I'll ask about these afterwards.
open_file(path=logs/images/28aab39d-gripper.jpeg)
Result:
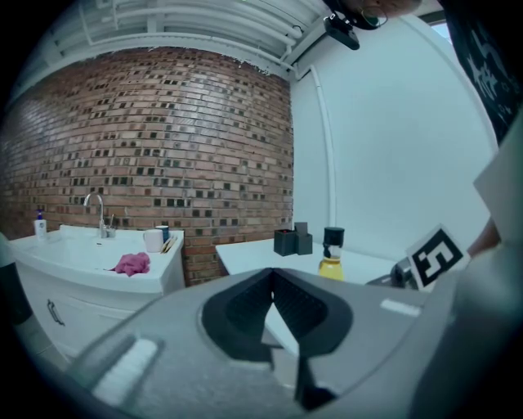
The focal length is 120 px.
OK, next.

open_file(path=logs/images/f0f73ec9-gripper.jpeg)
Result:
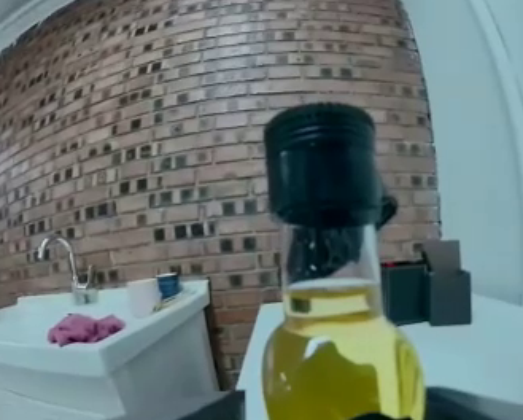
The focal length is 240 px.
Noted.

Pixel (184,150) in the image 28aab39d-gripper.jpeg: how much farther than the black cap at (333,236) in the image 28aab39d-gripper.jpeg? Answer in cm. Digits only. 46.2
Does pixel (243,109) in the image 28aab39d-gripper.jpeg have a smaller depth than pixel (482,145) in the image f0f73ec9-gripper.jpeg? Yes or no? no
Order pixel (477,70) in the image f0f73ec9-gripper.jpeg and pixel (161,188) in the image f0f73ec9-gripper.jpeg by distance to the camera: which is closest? pixel (477,70) in the image f0f73ec9-gripper.jpeg
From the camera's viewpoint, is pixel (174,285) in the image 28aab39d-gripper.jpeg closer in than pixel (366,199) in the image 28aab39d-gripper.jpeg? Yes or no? yes
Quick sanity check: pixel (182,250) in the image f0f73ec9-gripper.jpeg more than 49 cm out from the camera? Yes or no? yes
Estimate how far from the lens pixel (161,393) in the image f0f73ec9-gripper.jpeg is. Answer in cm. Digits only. 41.5
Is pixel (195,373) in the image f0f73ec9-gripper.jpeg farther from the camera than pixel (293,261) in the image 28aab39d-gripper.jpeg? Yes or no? yes
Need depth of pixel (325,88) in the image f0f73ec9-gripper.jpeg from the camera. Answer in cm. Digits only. 81.6
